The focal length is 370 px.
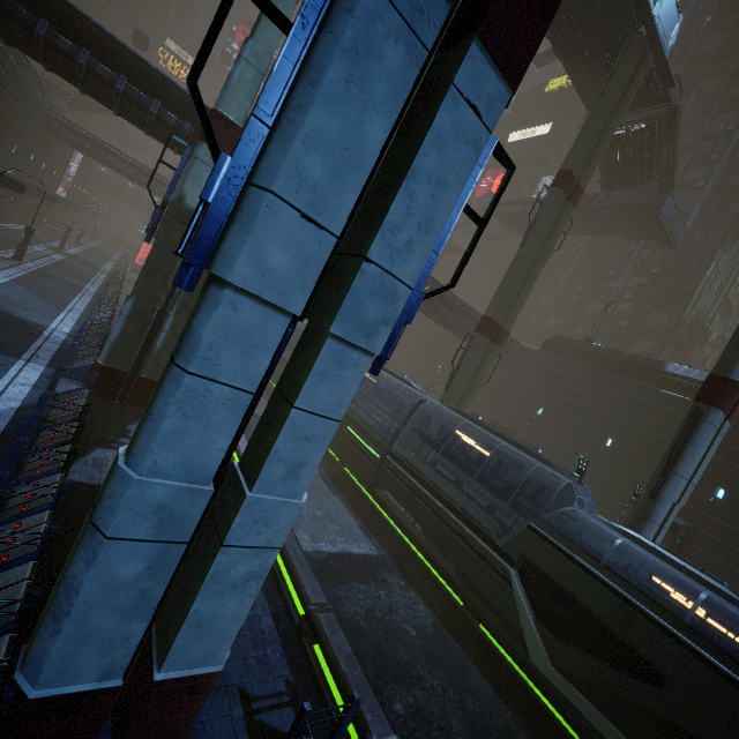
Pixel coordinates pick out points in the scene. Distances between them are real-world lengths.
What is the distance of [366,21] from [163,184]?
48.1 metres

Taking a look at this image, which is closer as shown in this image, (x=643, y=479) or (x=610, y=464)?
(x=643, y=479)

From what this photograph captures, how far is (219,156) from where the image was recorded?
3.29m

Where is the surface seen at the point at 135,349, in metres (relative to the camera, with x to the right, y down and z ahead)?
(-7.95, -0.69, 12.56)

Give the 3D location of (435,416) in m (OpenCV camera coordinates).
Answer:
(3.16, 2.22, 17.58)

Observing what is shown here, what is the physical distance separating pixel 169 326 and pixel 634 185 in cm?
3398

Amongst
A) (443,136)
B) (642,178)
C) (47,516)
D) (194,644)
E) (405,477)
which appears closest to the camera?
(443,136)

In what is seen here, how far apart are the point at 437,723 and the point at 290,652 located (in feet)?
12.2

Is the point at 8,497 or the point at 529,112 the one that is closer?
the point at 8,497

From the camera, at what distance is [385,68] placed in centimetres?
348

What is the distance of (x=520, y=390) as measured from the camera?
3241cm

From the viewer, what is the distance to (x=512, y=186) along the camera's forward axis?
5456cm

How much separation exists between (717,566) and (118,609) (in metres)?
28.1

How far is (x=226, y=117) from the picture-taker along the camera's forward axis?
1181 cm

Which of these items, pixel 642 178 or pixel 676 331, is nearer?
pixel 642 178

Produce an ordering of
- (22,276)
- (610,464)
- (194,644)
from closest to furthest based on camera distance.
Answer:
(194,644) → (22,276) → (610,464)

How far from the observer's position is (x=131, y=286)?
38.1 m

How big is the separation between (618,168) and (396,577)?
33.2 meters

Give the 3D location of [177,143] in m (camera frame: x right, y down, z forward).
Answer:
(-9.18, -10.78, 17.64)

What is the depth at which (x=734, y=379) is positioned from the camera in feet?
40.1

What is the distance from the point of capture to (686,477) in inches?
497

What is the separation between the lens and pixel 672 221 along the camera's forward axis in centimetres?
3039

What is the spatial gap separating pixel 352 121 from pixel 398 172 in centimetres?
78
